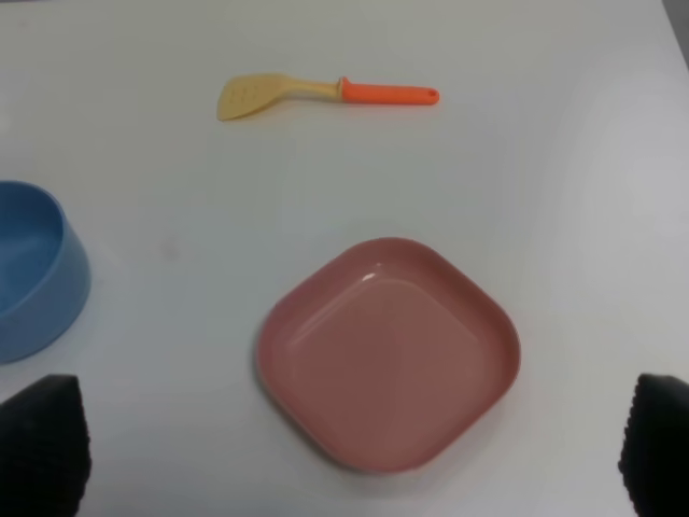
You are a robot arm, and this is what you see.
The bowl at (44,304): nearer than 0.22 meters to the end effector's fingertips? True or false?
False

